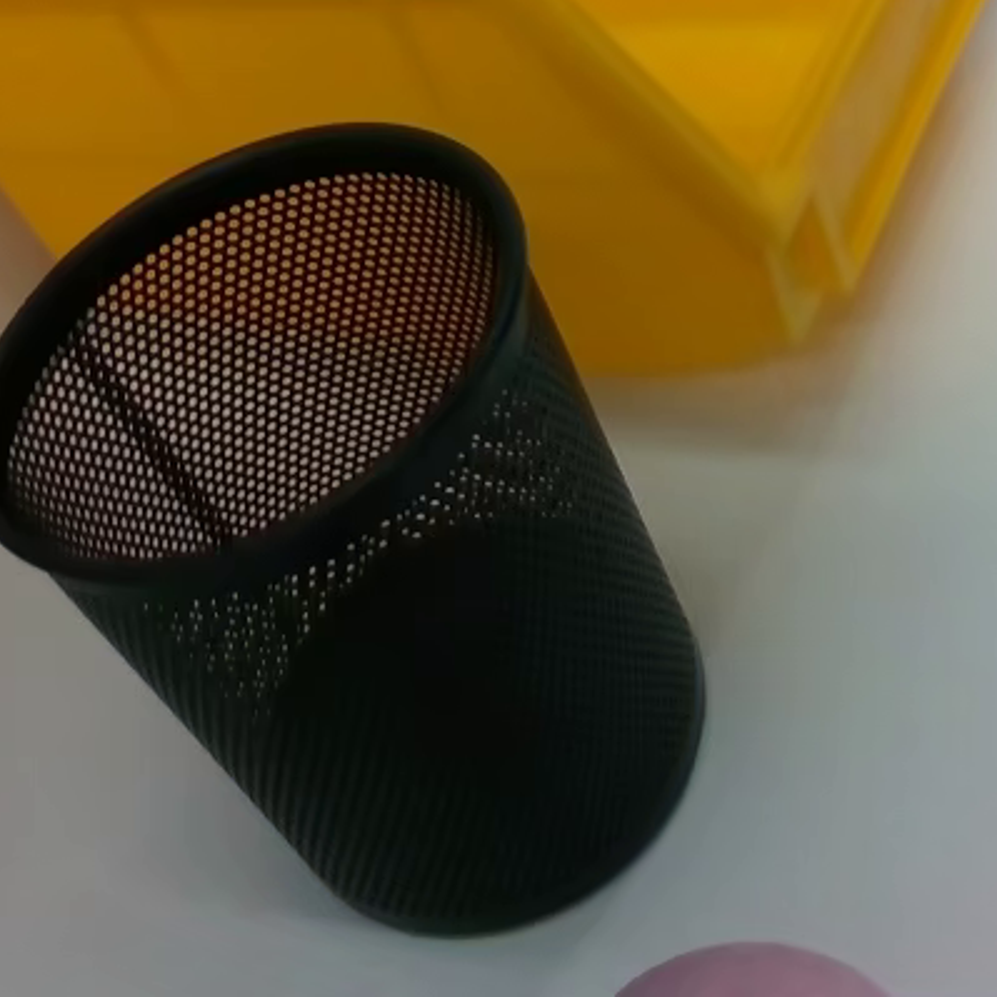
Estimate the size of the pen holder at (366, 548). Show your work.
Real size: about 13.0 cm
Edges: (113, 217), (676, 806)
Apparent size = sqrt((676 - 113)^2 + (806 - 217)^2) = 815 px
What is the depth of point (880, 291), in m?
0.31
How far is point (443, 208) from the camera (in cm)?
22.3
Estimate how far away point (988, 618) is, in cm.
25.2
